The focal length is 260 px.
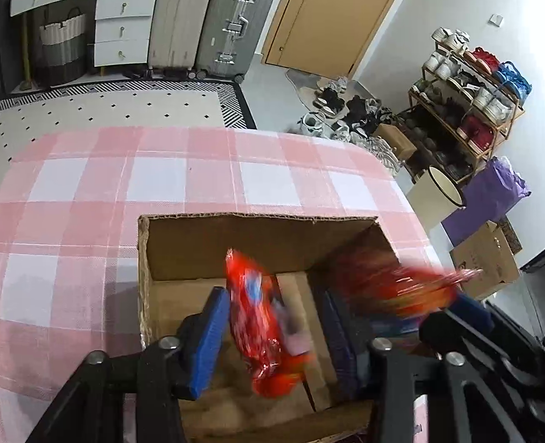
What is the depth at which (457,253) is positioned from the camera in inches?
44.14

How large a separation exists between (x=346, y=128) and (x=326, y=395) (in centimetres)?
143.6

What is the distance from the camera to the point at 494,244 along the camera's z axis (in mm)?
884

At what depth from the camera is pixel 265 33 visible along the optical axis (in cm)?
164.4

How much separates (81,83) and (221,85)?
0.89 meters

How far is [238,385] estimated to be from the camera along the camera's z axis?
0.18 m

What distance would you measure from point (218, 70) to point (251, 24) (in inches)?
14.03

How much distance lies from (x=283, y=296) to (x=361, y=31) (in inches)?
97.93

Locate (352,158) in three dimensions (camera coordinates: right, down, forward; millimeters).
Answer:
(149, -119, 459)

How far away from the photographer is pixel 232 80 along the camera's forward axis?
145.2 centimetres

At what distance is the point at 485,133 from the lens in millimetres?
987

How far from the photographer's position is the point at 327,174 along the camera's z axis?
40.2 cm

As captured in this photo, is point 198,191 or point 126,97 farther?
point 126,97

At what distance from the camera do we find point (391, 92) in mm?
1861

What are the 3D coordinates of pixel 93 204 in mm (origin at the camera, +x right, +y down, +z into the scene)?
(-206, -21, 244)

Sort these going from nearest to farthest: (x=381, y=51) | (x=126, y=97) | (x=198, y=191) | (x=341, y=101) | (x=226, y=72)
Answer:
(x=198, y=191) < (x=126, y=97) < (x=226, y=72) < (x=341, y=101) < (x=381, y=51)

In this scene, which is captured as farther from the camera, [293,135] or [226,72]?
[226,72]

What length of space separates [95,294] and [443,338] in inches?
10.51

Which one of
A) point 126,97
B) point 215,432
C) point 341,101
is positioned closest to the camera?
point 215,432

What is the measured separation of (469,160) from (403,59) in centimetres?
110.6

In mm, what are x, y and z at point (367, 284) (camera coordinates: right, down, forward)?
(86, 56, 217)

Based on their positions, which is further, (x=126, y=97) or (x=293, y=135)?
(x=126, y=97)

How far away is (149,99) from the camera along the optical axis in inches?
43.51
